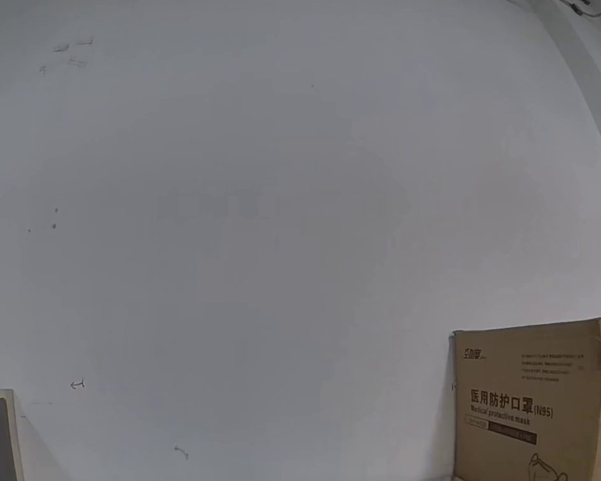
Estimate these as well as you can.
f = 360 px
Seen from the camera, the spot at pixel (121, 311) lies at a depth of 100.6 cm.
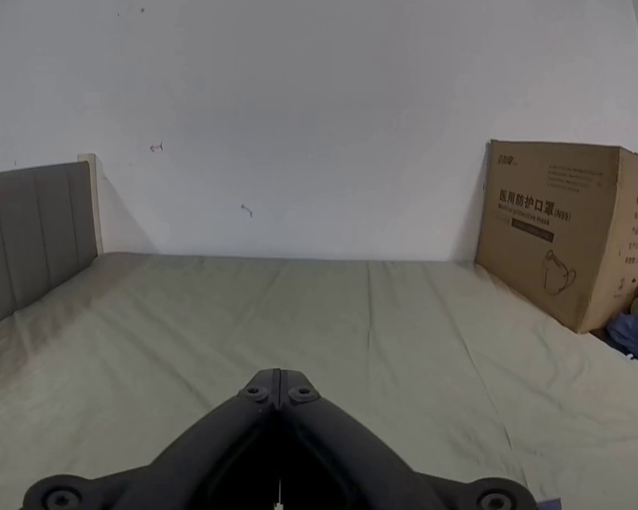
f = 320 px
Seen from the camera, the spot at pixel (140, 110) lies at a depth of 91.7 cm.
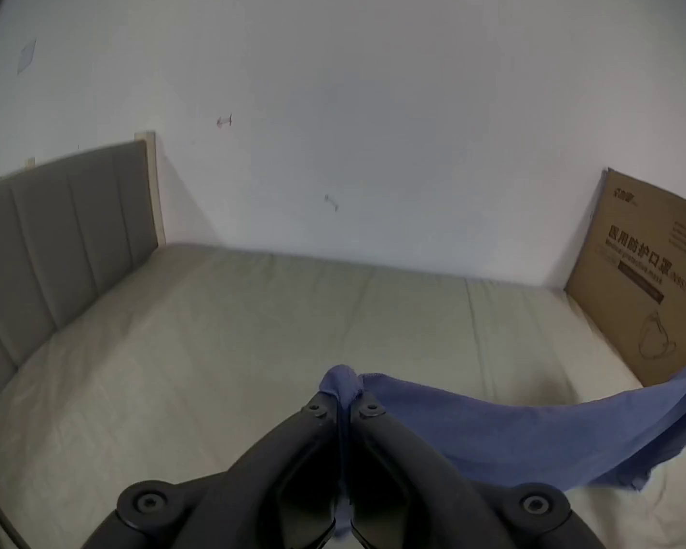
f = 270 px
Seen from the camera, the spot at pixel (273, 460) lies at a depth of 6.1 cm.
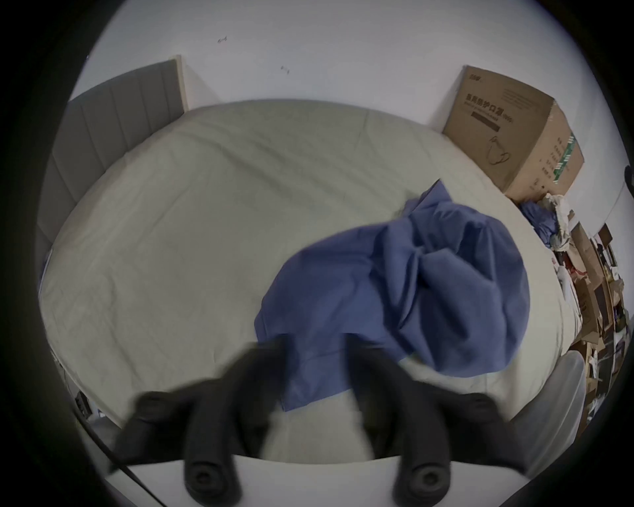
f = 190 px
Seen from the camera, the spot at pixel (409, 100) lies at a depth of 69.9 cm.
